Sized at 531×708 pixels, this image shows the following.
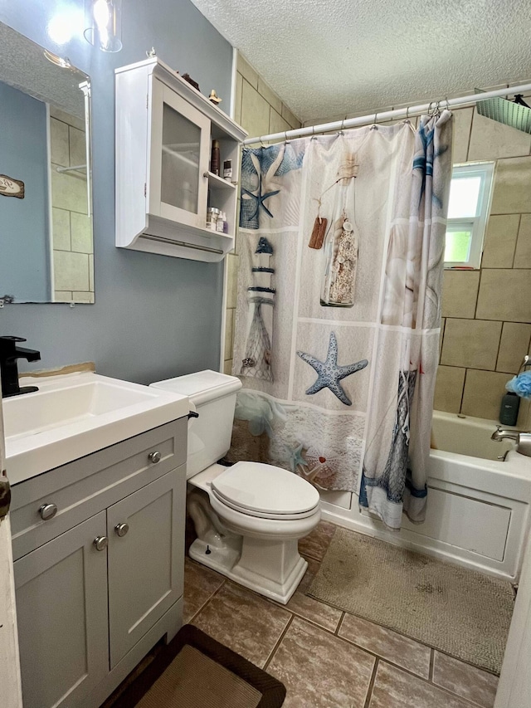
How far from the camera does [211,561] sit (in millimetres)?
1677

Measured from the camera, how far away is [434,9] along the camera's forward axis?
5.06ft

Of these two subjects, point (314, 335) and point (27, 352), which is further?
point (314, 335)

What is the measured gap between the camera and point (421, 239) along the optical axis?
5.17ft

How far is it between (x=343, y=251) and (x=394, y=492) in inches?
45.0

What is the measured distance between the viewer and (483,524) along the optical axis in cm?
167

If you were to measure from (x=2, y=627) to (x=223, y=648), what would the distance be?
1149 millimetres

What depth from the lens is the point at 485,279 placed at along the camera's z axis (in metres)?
2.23

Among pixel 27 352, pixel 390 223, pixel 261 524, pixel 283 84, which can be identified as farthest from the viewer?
pixel 283 84

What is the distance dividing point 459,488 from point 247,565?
3.32 ft

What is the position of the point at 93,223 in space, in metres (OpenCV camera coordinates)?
(-0.60, -0.46, 1.31)

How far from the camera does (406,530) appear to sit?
1854 millimetres

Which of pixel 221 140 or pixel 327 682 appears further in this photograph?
pixel 221 140

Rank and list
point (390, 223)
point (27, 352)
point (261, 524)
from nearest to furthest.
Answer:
point (27, 352)
point (261, 524)
point (390, 223)

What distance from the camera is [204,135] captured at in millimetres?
1492

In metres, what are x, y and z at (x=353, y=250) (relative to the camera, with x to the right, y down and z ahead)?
(0.42, -0.49, 1.76)

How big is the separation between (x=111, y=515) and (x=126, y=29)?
5.34 ft

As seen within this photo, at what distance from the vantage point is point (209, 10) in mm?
1613

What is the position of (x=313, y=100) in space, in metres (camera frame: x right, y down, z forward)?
(0.29, -1.55, 2.27)

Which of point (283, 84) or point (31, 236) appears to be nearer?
point (31, 236)

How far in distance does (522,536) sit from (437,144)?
1678mm

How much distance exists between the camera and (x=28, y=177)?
1.11 metres

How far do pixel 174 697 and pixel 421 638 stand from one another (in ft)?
2.91
